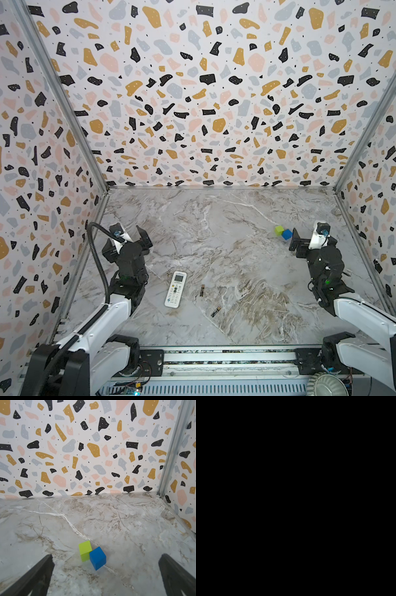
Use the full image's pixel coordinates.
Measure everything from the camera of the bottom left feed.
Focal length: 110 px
how much to nudge the hand left or right for the blue cube seen at (x=97, y=558)
No need to be exact.
=> 0.02 metres left
Does reaching the green cube seen at (x=85, y=550) mean moving the hand left or right?
1) left
2) right
=> 1
Given the gripper's current pointing direction, how far ahead of the fingertips is the blue cube seen at (x=97, y=558)?
1) 0.23 metres
2) 0.11 metres
=> 2
What's the camera's distance to the green cube seen at (x=85, y=550)?
1) 0.27 metres
2) 0.51 metres
=> 1
